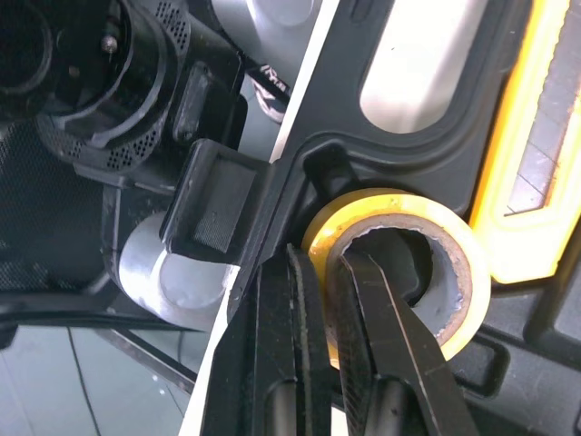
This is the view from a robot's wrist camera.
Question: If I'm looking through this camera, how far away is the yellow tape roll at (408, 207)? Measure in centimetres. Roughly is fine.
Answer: 9 centimetres

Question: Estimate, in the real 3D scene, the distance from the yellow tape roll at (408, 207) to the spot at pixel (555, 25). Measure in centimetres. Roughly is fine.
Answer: 6 centimetres

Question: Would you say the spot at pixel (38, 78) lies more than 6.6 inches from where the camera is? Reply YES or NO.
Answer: NO

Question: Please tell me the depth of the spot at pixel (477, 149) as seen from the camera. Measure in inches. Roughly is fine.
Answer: 4 inches

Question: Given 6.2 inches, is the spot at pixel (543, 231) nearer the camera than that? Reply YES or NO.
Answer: YES

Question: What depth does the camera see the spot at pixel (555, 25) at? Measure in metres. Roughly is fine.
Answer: 0.09 metres

